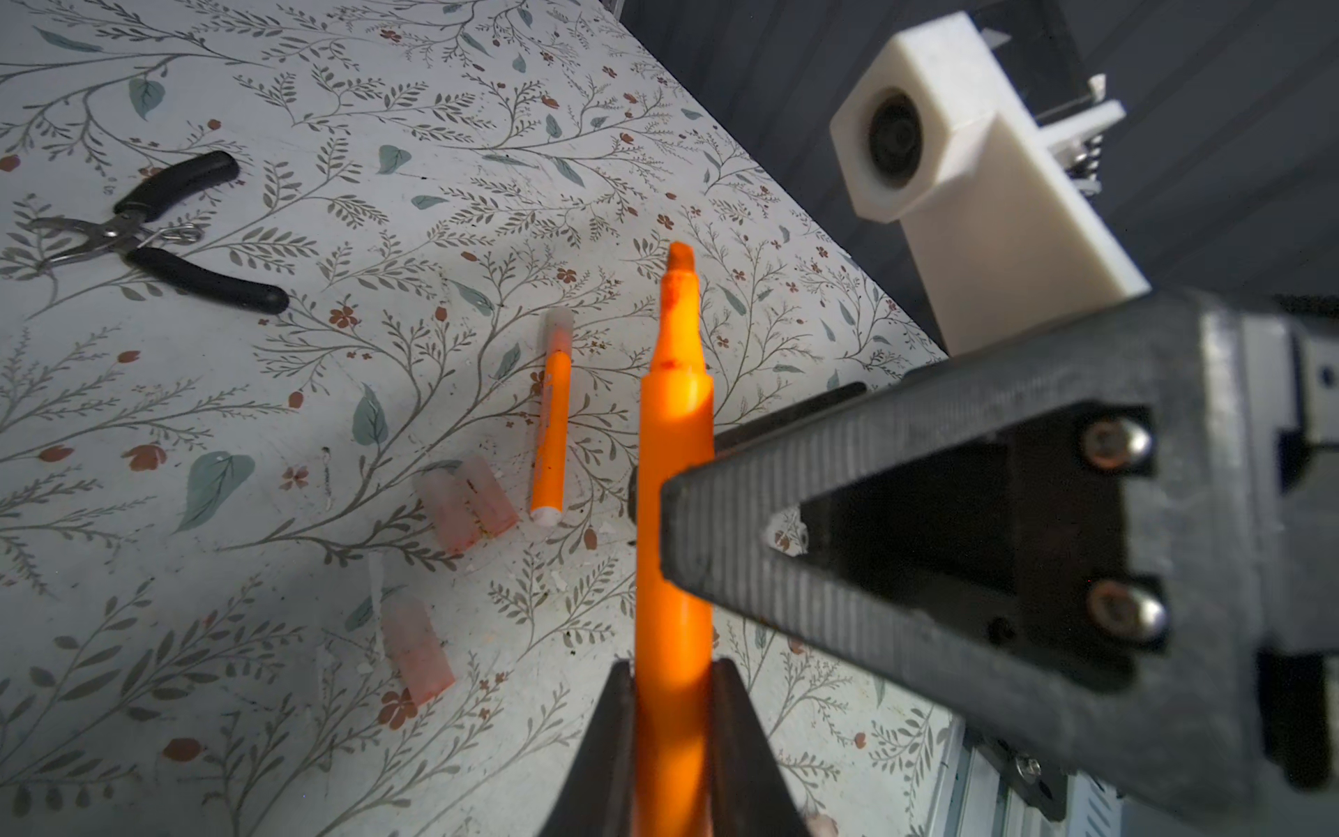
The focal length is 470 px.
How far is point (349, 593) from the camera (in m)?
0.195
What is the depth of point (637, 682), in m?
0.084
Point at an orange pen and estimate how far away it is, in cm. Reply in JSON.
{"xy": [551, 457], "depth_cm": 24.8}
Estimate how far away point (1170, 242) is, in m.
0.426
